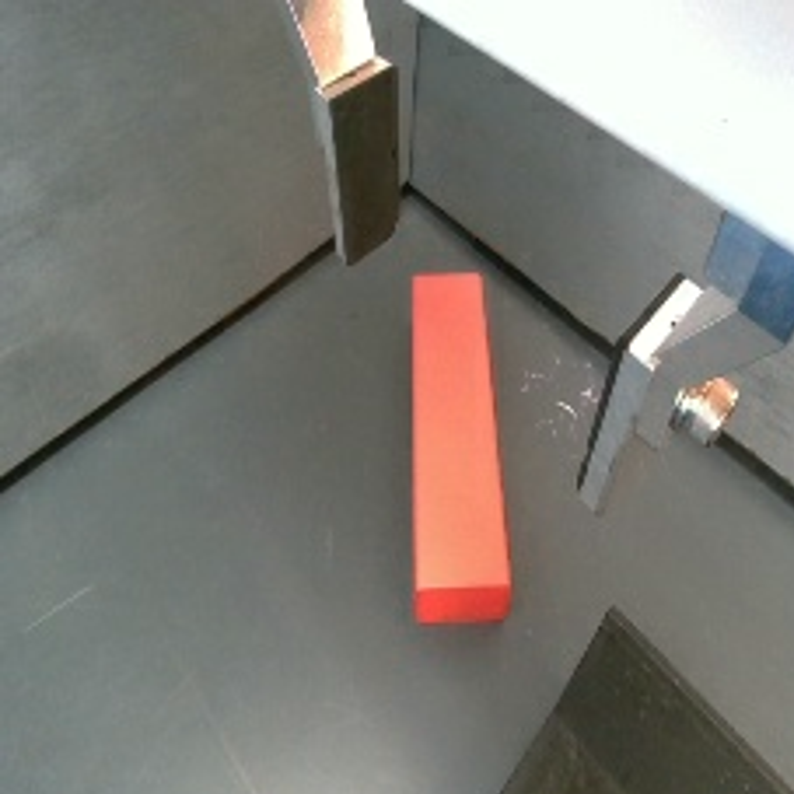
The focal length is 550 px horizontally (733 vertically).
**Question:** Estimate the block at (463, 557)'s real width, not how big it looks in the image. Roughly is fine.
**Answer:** 0.04m.

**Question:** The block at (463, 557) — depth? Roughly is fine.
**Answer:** 0.23m.

